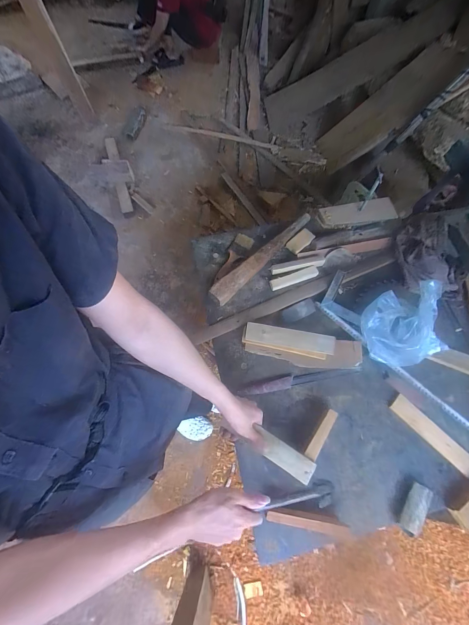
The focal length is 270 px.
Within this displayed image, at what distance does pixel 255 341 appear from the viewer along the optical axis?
0.709 m

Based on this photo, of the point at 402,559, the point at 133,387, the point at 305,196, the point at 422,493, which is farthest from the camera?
the point at 305,196

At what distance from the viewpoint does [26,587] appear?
311 mm

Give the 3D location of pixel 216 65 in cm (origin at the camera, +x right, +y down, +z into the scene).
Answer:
(-12.3, -170.5, 188.5)

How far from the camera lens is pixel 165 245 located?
1.665m

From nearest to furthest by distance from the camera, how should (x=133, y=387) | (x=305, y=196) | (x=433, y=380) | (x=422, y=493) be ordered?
1. (x=133, y=387)
2. (x=422, y=493)
3. (x=433, y=380)
4. (x=305, y=196)

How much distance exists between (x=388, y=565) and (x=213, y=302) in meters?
1.373

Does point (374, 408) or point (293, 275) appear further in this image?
point (293, 275)

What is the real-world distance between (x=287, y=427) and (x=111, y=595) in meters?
1.178

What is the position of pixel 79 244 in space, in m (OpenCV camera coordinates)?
(-0.159, -0.070, 0.281)

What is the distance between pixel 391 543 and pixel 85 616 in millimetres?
1310

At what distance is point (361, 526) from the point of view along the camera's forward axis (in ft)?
1.991

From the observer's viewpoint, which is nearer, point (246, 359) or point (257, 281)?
point (246, 359)

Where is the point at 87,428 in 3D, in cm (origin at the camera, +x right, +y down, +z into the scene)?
(-19.4, 15.3, 36.1)

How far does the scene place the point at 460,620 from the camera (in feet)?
3.614

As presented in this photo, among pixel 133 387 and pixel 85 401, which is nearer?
pixel 85 401

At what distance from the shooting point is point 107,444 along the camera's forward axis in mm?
413

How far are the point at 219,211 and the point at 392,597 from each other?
2076mm

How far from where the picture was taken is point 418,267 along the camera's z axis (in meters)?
0.789

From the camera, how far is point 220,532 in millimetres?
446

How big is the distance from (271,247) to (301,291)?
0.157 meters

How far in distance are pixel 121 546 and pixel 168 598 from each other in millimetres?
1141

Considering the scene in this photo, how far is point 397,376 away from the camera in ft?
2.324
